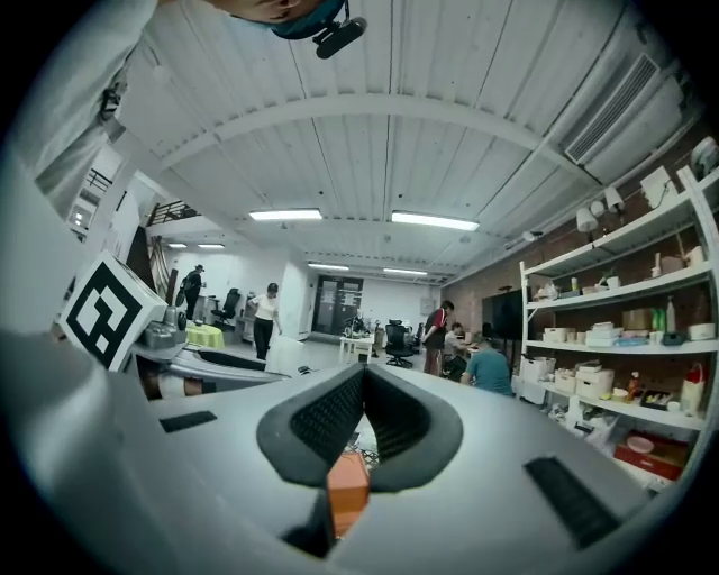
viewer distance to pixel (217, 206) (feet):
8.8
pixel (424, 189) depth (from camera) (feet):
6.6
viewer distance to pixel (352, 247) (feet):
14.1
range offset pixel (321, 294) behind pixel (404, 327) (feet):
4.8
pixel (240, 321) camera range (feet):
12.9
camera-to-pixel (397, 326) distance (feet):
13.0
